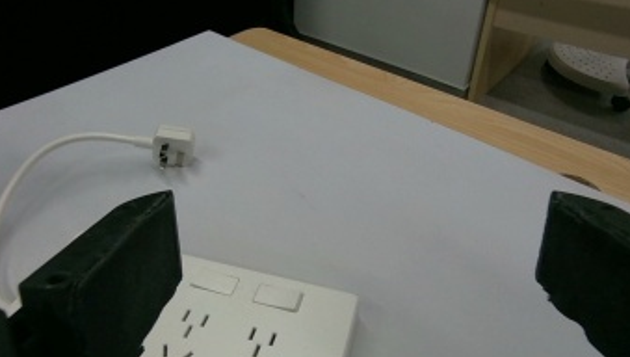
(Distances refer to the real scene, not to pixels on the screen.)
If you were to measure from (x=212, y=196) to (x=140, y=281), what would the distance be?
288mm

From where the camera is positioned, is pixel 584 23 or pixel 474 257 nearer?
pixel 474 257

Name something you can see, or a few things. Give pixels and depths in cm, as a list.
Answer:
- socket (253, 343): 23.1 cm

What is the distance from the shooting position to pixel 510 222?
321 millimetres

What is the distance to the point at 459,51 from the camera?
4.639ft

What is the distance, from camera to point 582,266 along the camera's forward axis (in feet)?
0.261

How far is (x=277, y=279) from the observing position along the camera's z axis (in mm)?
263

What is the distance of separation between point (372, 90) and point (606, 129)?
1.273 metres

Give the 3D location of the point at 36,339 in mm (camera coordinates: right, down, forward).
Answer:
(-41, 24, 60)

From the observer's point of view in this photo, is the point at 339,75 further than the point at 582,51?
No

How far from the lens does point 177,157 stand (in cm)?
37.9

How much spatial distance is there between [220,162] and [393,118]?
188 millimetres

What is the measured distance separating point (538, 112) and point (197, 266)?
1.521 meters

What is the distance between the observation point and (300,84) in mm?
501

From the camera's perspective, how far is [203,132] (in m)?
0.433

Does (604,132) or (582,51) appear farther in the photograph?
(582,51)

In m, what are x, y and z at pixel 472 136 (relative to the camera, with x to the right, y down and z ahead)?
(0.172, -0.045, 0.437)

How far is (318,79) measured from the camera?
0.510 meters
